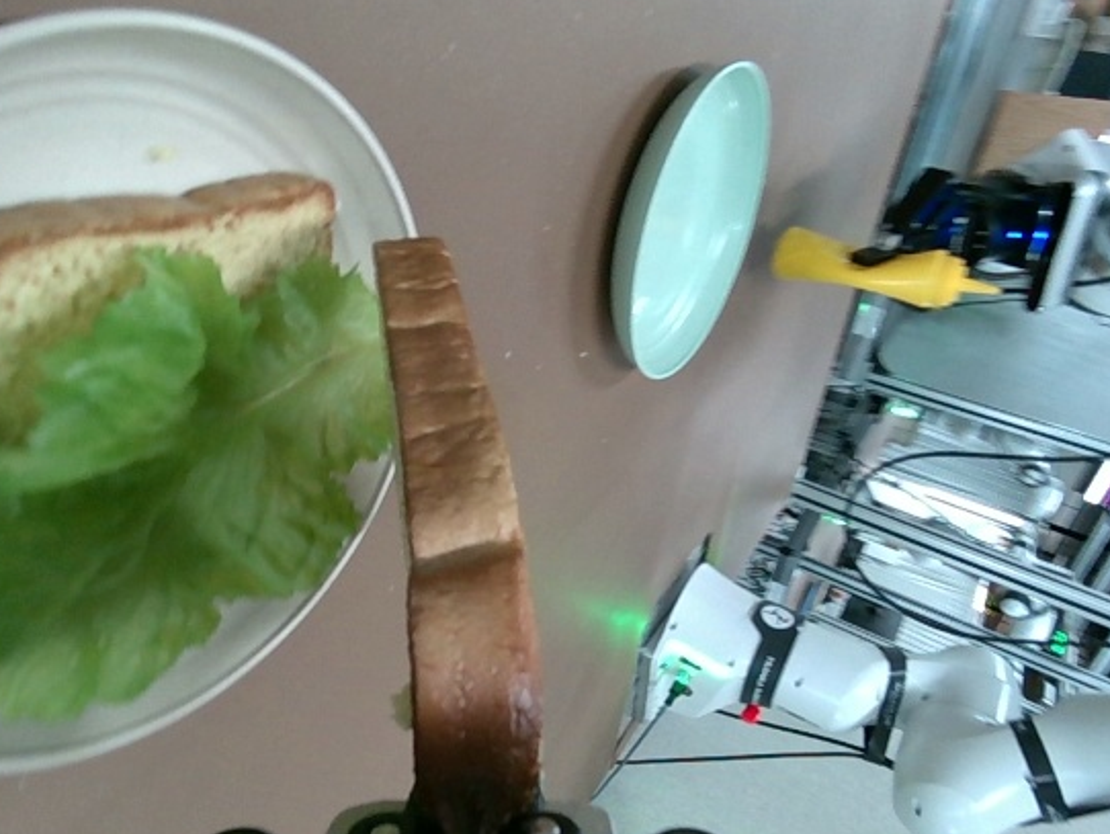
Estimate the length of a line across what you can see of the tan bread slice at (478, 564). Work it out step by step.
Actual span ≈ 1.7 cm
Edge pixels: (409, 569), (526, 561)
Span in pixels = √((526 − 409)² + (569 − 561)²) = 117 px
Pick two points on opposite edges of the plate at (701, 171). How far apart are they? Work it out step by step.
Actual span ≈ 18.9 cm
Edge pixels: (641, 372), (733, 64)
Span in pixels = √((733 − 641)² + (372 − 64)²) = 321 px
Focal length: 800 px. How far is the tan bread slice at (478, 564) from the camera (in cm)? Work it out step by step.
Depth = focal length × actual span / span in pixels = 800 × 1.7 / 117 = 11.6 cm
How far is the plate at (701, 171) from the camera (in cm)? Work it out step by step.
Depth = focal length × actual span / span in pixels = 800 × 18.9 / 321 = 47.1 cm
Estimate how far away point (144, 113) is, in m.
0.195
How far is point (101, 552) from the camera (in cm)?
20.3
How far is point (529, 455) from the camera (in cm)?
47.2
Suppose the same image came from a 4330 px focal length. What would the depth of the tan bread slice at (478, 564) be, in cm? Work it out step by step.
Depth = focal length × actual span / span in pixels = 4330 × 1.7 / 117 = 62.9 cm
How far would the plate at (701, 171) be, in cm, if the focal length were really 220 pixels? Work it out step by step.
Depth = focal length × actual span / span in pixels = 220 × 18.9 / 321 = 13.0 cm
